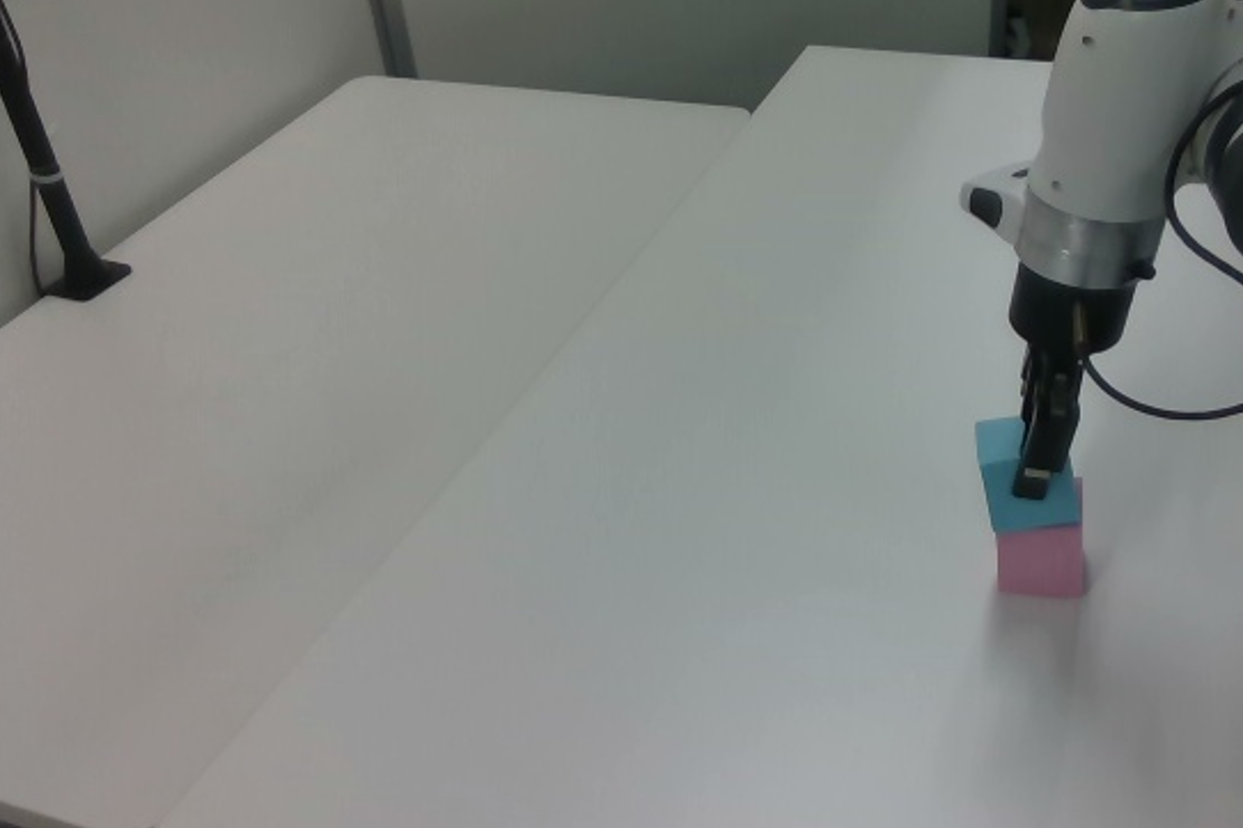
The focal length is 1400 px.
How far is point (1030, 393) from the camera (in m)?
0.93
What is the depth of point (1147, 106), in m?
0.78
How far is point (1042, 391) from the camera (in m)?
0.91
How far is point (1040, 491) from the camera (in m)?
0.96
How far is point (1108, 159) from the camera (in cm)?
80.1
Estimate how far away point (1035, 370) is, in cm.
92.5
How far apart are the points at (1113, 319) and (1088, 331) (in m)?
0.02
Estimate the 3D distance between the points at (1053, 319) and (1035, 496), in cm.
14.2
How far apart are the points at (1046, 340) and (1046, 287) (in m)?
0.04
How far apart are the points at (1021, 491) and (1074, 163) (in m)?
0.25
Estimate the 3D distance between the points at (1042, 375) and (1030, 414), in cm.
3.4
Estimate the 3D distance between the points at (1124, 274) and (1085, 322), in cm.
4.2
